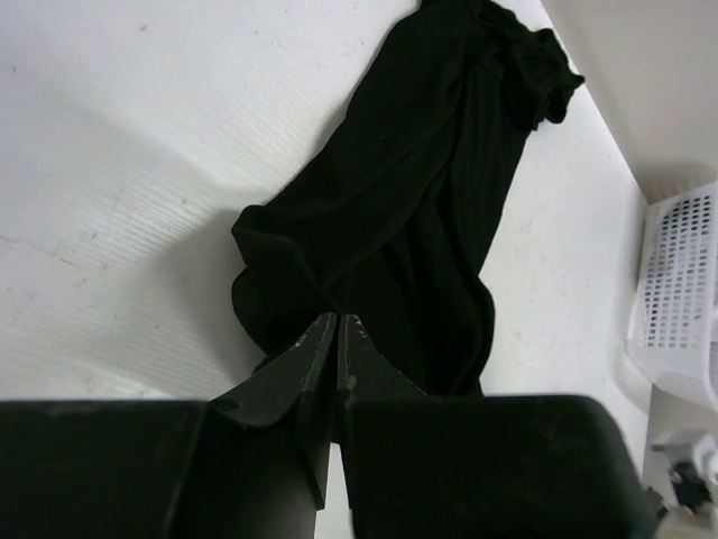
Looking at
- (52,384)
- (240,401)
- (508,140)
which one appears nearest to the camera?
(240,401)

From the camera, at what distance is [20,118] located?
0.184 metres

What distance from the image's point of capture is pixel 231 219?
24.7 cm

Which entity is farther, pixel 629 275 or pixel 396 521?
pixel 629 275

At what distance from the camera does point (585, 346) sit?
1.859 feet

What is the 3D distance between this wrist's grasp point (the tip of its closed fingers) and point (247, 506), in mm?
102

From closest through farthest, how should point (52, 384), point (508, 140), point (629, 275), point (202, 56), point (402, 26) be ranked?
1. point (52, 384)
2. point (202, 56)
3. point (402, 26)
4. point (508, 140)
5. point (629, 275)

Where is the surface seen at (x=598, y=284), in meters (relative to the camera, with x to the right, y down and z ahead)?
(0.342, 0.012, 0.600)

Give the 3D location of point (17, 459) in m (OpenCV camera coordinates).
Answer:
(-0.024, 0.013, 0.031)

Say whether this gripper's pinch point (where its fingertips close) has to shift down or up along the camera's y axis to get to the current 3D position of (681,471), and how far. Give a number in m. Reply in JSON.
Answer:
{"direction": "down", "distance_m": 0.097}

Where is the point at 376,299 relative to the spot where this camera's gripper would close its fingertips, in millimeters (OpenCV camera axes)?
(23, 0, 166)

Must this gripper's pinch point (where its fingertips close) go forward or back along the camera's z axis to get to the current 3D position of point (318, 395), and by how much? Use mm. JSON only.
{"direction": "back", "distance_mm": 58}

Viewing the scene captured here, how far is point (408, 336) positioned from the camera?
13.12 inches

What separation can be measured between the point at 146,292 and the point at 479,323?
0.257 m

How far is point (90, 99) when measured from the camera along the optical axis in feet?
0.659

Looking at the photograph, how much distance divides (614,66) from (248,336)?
1.969ft

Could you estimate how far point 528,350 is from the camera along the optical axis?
1.535 feet

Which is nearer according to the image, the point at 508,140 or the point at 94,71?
the point at 94,71

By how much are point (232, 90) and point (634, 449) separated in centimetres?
78.2

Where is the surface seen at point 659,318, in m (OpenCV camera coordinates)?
(0.463, 0.064, 0.649)

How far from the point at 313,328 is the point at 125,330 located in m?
0.129

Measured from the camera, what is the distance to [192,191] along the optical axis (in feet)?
0.761

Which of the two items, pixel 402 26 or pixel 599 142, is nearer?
pixel 402 26

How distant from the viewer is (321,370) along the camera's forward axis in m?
0.098

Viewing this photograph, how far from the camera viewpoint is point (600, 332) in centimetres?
60.3

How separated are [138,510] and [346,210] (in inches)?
10.53

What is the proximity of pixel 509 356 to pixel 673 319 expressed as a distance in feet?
1.198
